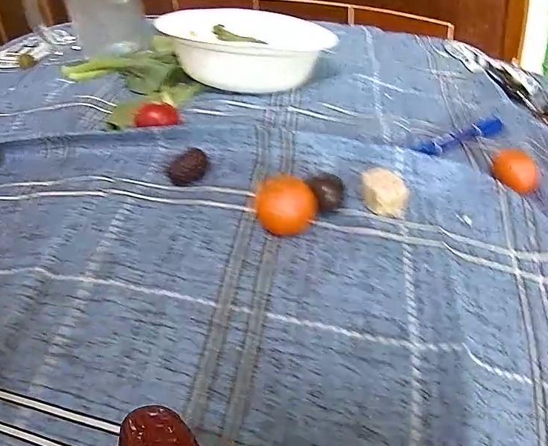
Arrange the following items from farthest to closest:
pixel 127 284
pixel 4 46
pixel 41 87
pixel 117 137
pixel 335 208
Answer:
pixel 4 46
pixel 41 87
pixel 117 137
pixel 335 208
pixel 127 284

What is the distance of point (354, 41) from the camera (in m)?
0.50

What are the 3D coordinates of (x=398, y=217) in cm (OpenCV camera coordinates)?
(7.2, -0.6, 25.8)

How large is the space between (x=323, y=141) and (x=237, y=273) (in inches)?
4.61

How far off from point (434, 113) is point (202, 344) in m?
0.30

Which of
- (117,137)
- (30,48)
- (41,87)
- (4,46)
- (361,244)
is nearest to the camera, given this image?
(361,244)

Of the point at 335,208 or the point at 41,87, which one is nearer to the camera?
the point at 335,208

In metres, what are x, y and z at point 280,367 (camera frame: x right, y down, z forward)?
(0.003, 0.057, 0.177)

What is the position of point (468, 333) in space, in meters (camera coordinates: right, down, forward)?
(0.092, 0.044, 0.194)

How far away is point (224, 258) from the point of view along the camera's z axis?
22.5 centimetres

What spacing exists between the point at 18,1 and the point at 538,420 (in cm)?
171.1

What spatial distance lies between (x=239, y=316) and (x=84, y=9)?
0.38 meters

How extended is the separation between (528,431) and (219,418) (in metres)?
0.13

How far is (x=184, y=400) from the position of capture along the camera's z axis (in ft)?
0.53

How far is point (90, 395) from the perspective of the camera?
16.1 centimetres

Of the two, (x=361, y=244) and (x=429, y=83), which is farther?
(x=429, y=83)

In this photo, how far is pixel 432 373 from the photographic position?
17.7 centimetres

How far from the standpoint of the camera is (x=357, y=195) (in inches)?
10.69

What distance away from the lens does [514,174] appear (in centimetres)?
28.3

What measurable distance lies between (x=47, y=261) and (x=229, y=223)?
10.0cm

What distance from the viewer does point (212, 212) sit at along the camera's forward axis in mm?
253

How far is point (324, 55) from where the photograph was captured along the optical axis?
0.46 metres
